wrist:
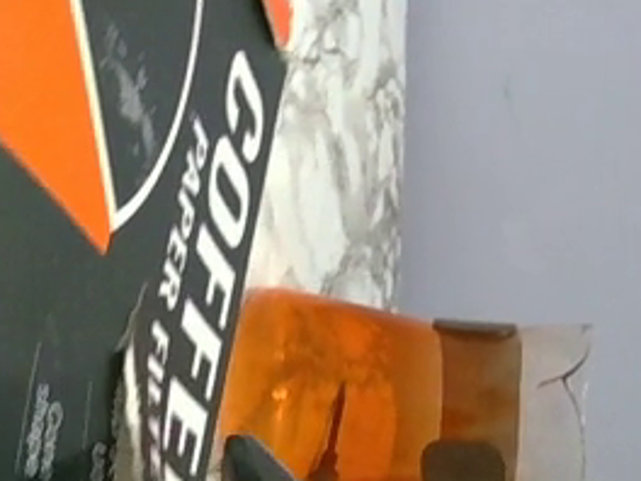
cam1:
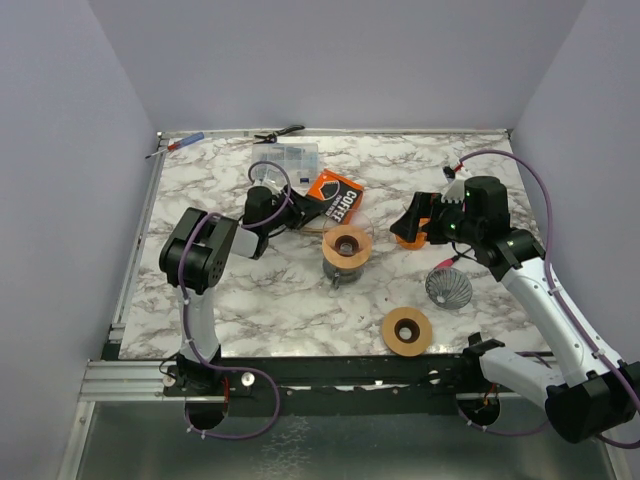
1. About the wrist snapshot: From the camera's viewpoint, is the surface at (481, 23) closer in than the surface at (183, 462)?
No
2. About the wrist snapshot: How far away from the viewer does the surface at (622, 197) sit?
0.751 m
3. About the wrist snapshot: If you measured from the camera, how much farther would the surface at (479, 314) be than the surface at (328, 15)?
0.259 m
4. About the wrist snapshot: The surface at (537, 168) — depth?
0.764 m
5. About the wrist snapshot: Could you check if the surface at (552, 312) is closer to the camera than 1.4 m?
Yes
